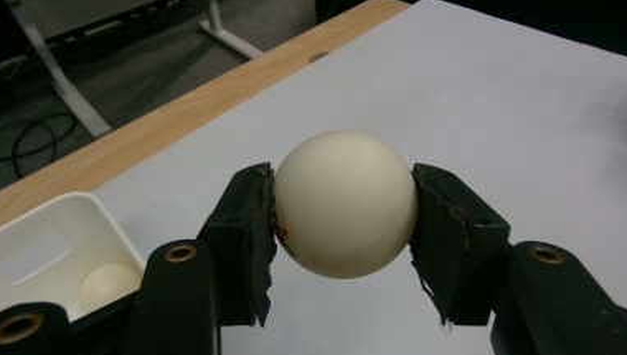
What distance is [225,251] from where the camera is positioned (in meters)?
0.07

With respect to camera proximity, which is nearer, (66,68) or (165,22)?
(66,68)

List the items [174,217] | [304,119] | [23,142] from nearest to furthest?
[174,217]
[304,119]
[23,142]

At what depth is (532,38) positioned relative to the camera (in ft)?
1.73

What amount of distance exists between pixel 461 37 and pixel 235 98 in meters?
0.34

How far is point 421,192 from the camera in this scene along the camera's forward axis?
0.315 ft

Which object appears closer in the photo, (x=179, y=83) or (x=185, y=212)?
(x=185, y=212)

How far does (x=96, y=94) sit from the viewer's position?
1497 millimetres

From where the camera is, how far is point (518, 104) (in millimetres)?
427

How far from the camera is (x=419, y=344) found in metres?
0.25

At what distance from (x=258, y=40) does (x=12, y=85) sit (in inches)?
44.32

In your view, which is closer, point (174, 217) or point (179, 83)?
point (174, 217)

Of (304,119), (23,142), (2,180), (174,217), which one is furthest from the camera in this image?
(23,142)

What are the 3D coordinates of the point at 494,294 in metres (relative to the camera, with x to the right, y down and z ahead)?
(0.039, 0.026, 0.078)

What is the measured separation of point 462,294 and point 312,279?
21.1 cm

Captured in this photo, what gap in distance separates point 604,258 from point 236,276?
336 mm

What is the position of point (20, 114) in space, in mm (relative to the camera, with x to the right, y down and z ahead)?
(-1201, -257, 1432)

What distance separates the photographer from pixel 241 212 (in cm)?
7.9

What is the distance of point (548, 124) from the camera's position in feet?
1.32

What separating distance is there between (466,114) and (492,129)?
0.111ft

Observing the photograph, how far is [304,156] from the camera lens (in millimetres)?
97

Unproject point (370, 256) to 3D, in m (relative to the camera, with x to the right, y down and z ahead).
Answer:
(0.014, 0.020, 0.091)

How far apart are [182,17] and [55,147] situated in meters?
1.03
